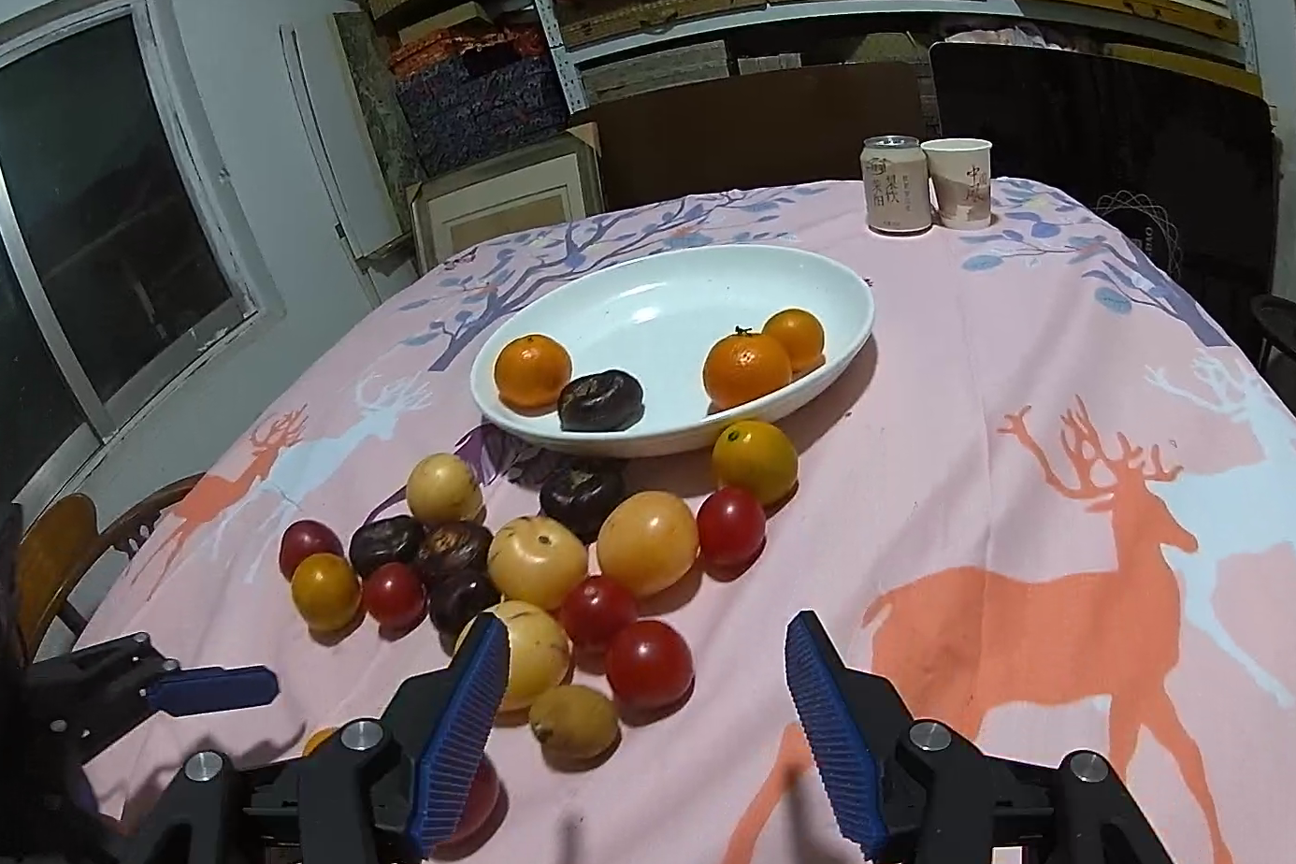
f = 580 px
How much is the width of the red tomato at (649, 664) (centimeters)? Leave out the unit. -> 2.9
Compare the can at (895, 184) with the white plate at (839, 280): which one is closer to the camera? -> white plate
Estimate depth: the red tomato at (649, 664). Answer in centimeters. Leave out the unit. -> 18.0
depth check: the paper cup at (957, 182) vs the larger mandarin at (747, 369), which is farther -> paper cup
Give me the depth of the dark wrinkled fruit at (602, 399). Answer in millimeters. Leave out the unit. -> 303
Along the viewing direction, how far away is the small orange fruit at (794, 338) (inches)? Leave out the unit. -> 11.7
